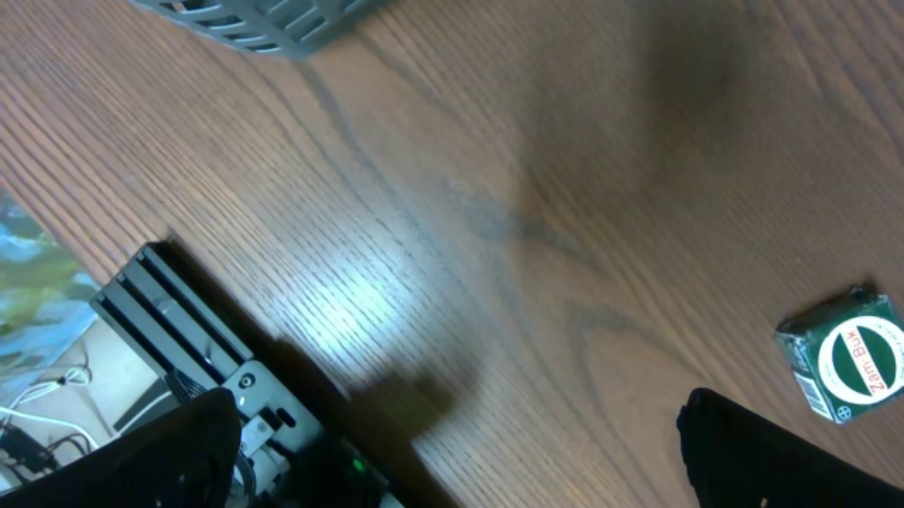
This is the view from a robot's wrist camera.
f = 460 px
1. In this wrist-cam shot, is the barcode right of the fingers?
yes
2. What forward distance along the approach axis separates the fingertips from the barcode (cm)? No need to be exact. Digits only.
16
